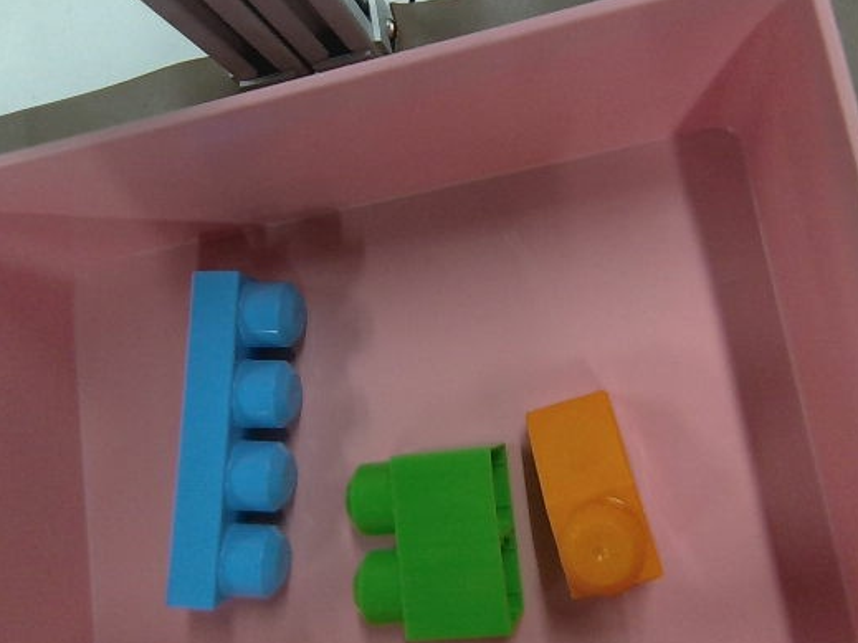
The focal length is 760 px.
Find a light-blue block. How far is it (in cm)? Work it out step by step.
Position in the image: (245, 321)
Edge pixels: (227, 596), (252, 280)
Size in pixels = √((252 - 227)² + (596 - 280)²) = 317 px
Physical size ≈ 12.1 cm
Depth = focal length × physical size / size in pixels = 760 × 12.1 / 317 = 29.0 cm
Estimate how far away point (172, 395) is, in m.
0.337
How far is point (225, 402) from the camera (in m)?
0.296
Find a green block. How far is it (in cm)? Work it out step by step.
Position in the image: (447, 581)
Edge pixels: (423, 453), (442, 639)
Size in pixels = √((442 - 423)² + (639 - 453)²) = 187 px
Physical size ≈ 6.4 cm
Depth = focal length × physical size / size in pixels = 760 × 6.4 / 187 = 26.0 cm
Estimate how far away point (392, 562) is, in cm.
27.8
